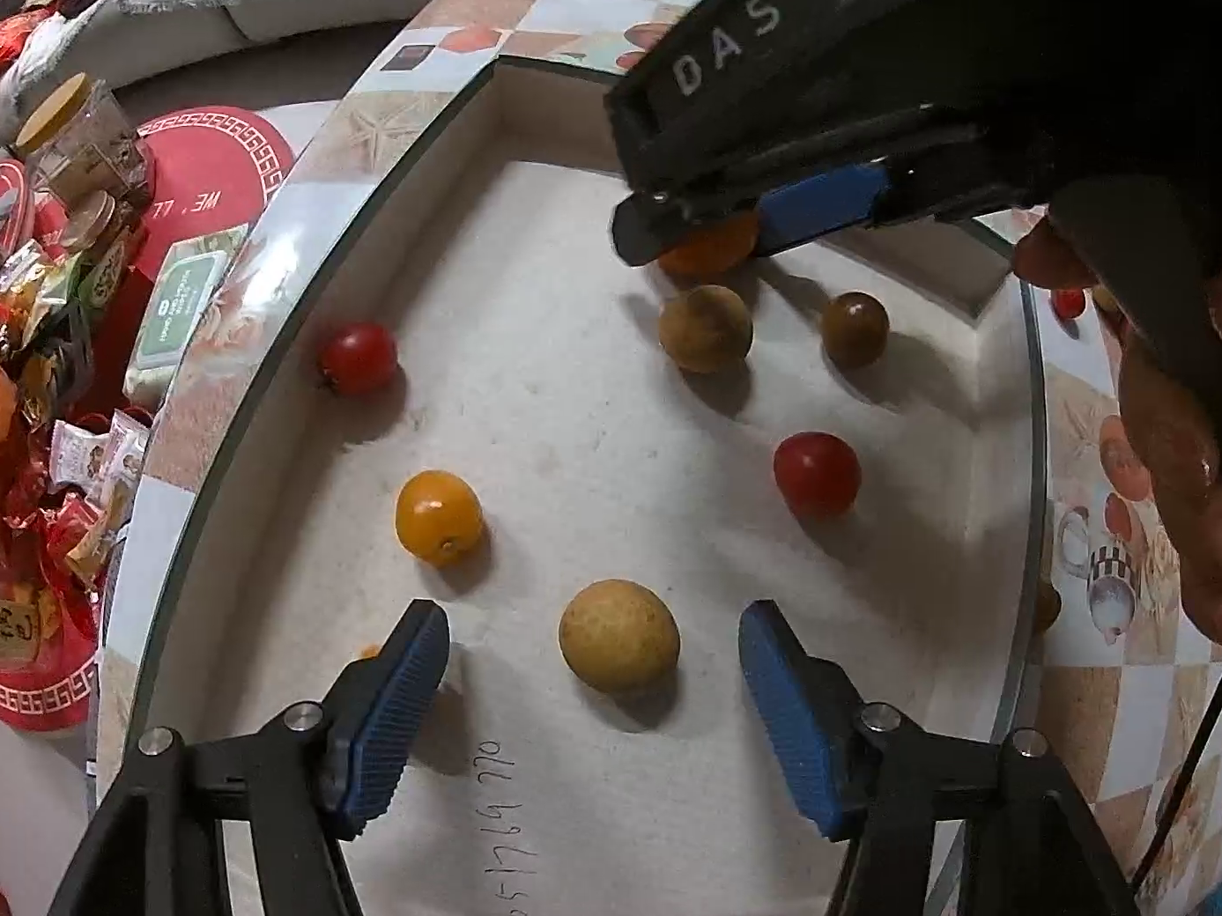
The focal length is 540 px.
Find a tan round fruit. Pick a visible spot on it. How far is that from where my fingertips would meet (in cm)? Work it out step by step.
Where the fingertips would meet: at (592, 609), depth ≈ 13.1 cm
Tan round fruit: at (620, 635), depth ≈ 11.0 cm
Ahead = object depth - fingertip depth = 11.0 - 13.1 = -2.1 cm
Right of the fingertips ≈ 0.6 cm
Down from the fingertips ≈ 0.0 cm
Straight-line distance = sqrt(ahead^2 + right^2 + down^2) = sqrt((-2.1)^2 + 0.6^2 + 0.0^2) = 2.2 cm
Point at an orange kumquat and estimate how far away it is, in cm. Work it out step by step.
Location: (440, 516)
Edge pixels: (416, 474), (460, 563)
Apparent size = sqrt((460 - 416)^2 + (563 - 474)^2) = 99 px
True size ≈ 2.4 cm
Distance = focal length * true size / apparent size = 540 * 2.4 / 99 = 13.1 cm
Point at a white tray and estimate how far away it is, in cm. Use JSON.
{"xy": [554, 158], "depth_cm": 17.9}
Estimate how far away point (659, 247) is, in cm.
13.3
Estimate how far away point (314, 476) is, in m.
0.14
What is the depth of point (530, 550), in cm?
13.6
